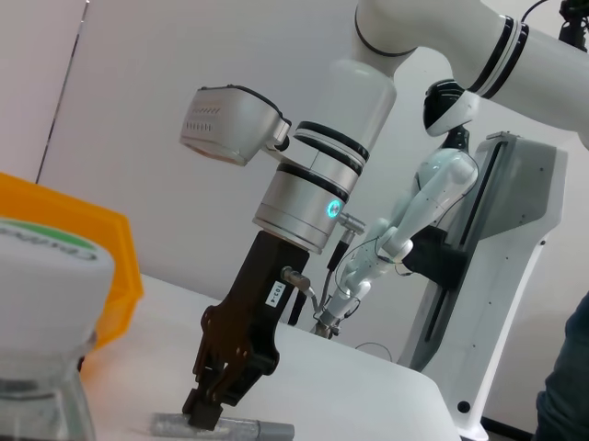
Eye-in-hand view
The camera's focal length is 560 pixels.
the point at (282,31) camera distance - 75.8 cm
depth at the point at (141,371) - 47.8 cm
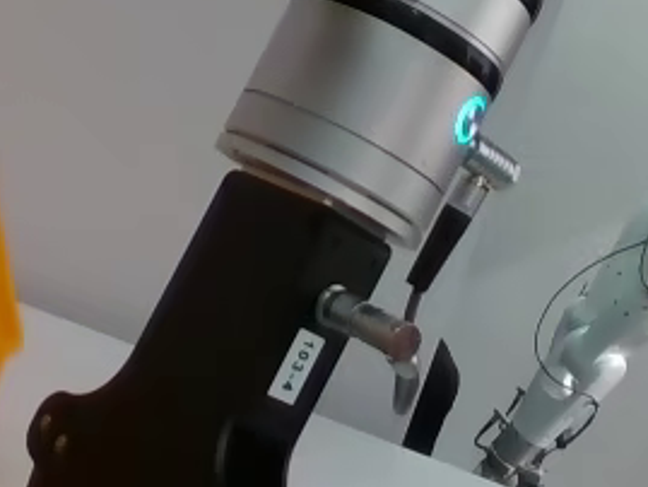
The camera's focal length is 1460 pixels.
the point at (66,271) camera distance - 81.3 cm
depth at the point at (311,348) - 35.7 cm
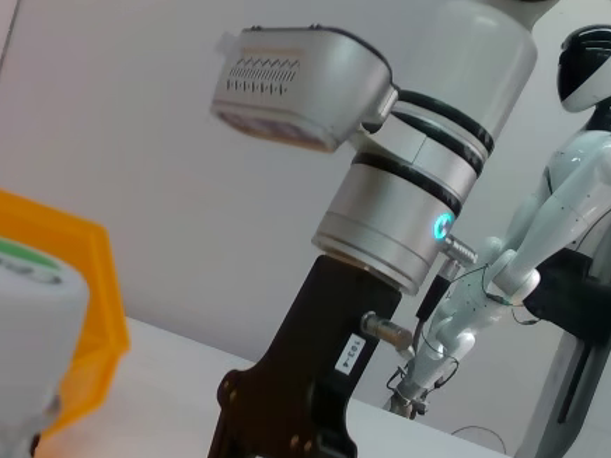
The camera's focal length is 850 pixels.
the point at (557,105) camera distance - 254.0 cm
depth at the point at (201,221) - 79.4 cm
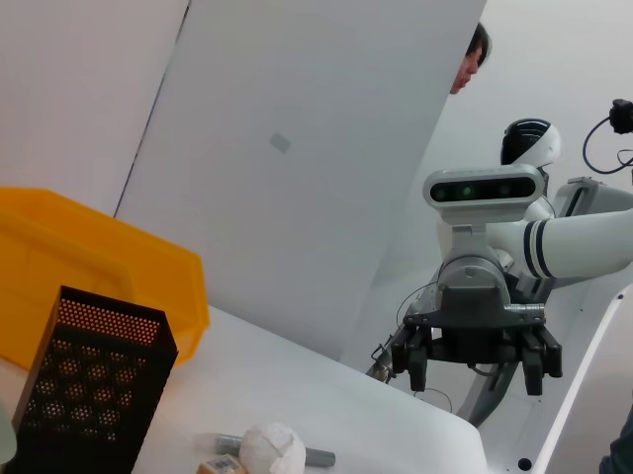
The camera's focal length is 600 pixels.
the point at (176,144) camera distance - 90.2 cm
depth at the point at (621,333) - 265.4 cm
